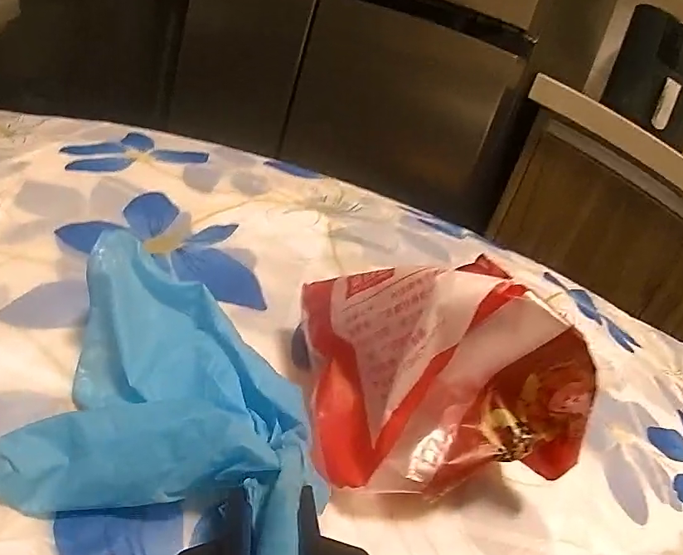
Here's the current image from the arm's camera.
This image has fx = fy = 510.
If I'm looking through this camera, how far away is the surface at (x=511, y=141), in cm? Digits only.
82.9
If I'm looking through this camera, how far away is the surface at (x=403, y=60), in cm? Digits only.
77.5
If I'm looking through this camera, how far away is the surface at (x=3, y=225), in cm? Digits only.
20.7
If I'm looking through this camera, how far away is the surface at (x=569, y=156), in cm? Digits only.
79.8
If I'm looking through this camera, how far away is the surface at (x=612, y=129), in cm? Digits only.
72.9
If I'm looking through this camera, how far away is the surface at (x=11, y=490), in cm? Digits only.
10.1
